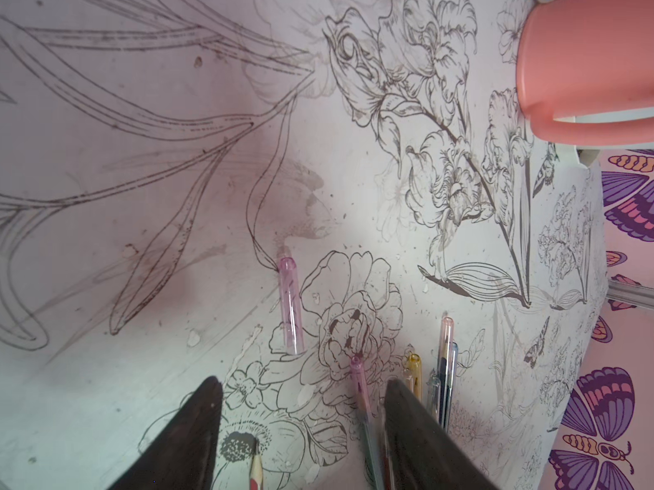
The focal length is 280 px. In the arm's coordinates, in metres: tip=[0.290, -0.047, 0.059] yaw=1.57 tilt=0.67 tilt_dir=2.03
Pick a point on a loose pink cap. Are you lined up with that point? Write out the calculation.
Loose pink cap: pixel (291, 301)
Spot straight below the gripper: (244, 329)
Error right in the picture ≈ 0.025 m
Error up in the picture ≈ 0.008 m
Picture right, in the arm's axes = (cos(yaw), sin(yaw)) = (cos(1.57), sin(1.57)) = (0.001, 1.000)
Picture up, in the arm's axes = (-sin(yaw), cos(yaw)) = (-1.000, 0.001)
Move = error right · picture right + error up · picture up = 0.025 · (0.001, 1.000) + 0.008 · (-1.000, 0.001) = (-0.008, 0.025) m
New position = tip + move = (0.290, -0.047) + (-0.008, 0.025) = (0.282, -0.022) m
Length of the move = √((-0.008)² + 0.025²) = 0.026 m
Lined up (within 0.02 m)? 0.026 ≥ 0.02, so no
